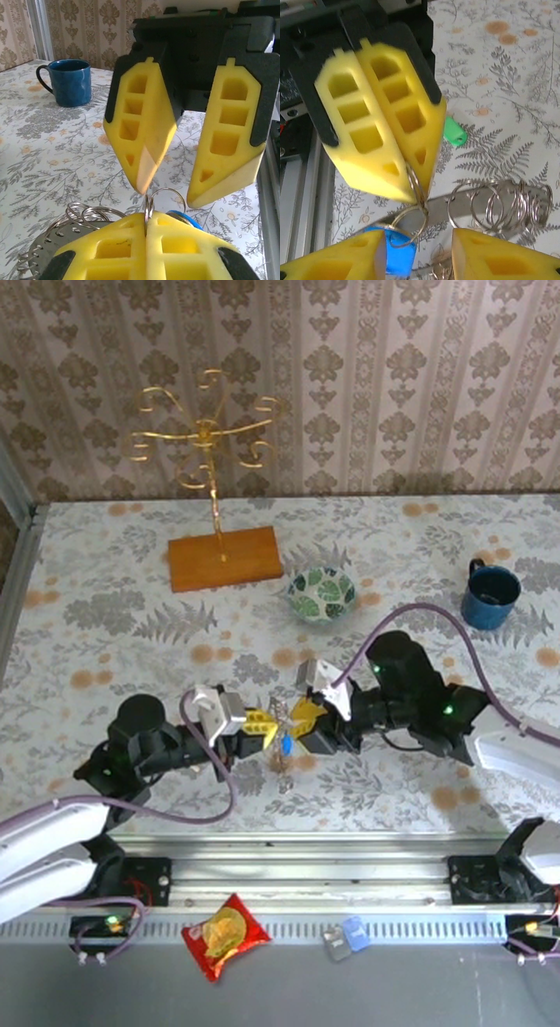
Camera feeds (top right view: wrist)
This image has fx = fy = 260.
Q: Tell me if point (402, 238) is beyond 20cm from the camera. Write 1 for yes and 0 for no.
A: 0
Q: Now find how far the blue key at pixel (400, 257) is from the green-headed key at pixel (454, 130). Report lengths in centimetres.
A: 21.9cm.
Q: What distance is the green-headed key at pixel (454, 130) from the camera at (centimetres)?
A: 31.6cm.
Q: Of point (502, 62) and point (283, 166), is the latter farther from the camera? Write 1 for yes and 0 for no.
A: 0
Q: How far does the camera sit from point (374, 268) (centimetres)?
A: 7.1cm.
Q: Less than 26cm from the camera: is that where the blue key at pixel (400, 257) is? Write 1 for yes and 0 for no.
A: 1
